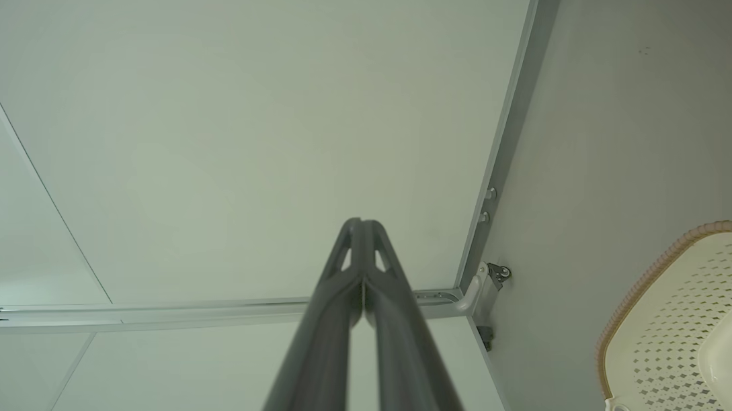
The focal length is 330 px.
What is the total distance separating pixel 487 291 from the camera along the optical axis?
3.456 feet

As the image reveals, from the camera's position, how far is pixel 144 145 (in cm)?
75.9

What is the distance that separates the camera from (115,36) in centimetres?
62.8

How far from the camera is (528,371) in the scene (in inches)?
34.43

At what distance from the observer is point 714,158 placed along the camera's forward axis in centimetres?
43.4

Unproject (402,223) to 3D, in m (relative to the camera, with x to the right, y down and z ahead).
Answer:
(0.108, 0.055, 0.977)

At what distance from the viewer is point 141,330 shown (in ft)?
3.142

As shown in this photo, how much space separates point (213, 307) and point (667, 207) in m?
1.149

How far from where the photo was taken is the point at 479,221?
1.070 metres

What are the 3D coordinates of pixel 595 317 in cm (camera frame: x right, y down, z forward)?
(44.4, 21.9, 65.1)

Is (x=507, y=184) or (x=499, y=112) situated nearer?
(x=499, y=112)

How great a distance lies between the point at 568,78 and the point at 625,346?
0.518 meters

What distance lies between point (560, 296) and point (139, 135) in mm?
1031

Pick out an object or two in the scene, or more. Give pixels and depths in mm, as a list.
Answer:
- basket (695, 324): 414 mm

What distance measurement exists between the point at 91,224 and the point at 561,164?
3.928 ft

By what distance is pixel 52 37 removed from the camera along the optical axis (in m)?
0.612

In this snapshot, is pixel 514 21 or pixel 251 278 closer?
pixel 514 21

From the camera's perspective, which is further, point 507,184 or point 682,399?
point 507,184
